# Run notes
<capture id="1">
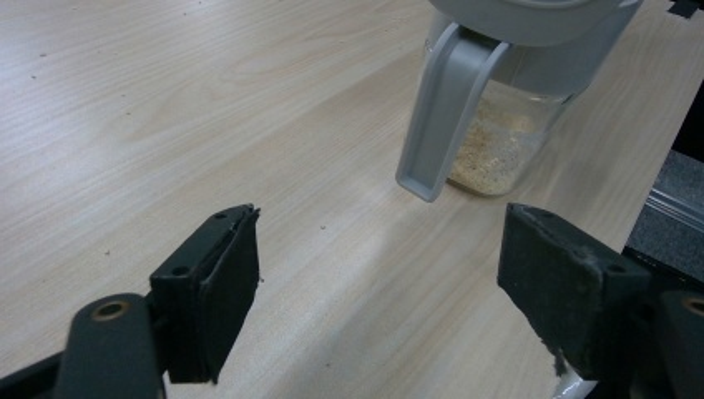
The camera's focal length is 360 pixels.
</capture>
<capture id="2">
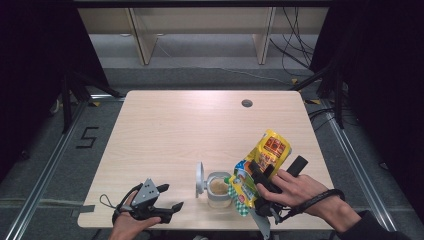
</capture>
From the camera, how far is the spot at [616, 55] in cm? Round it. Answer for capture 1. Looks like 31 centimeters.
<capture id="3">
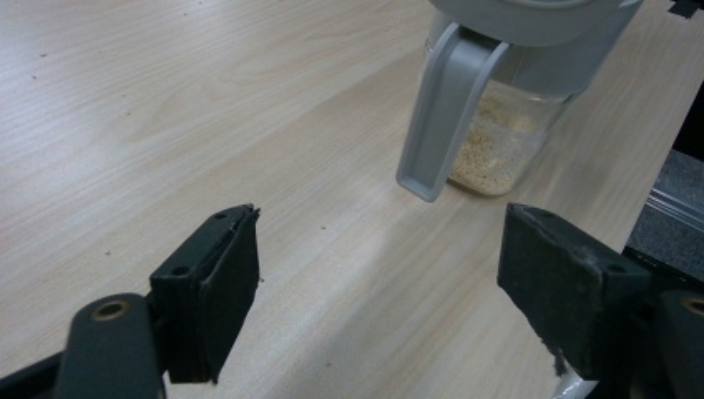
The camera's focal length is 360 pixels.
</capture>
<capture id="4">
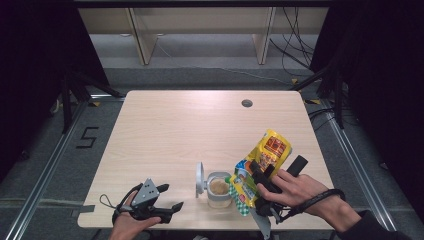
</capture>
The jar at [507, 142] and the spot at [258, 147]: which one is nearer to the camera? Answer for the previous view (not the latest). The jar at [507, 142] is in front.
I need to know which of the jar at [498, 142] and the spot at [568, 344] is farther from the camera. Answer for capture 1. The jar at [498, 142] is farther.
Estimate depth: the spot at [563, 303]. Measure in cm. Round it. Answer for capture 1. It's about 7 centimeters away.
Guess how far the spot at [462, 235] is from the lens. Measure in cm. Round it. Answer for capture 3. Around 18 centimeters.
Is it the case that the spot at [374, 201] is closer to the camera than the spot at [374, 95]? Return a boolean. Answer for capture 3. true
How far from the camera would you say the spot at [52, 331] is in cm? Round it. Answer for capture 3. That's 14 centimeters.
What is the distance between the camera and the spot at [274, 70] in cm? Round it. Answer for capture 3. Approximately 26 centimeters.
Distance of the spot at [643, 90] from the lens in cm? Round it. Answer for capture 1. It's about 28 centimeters away.
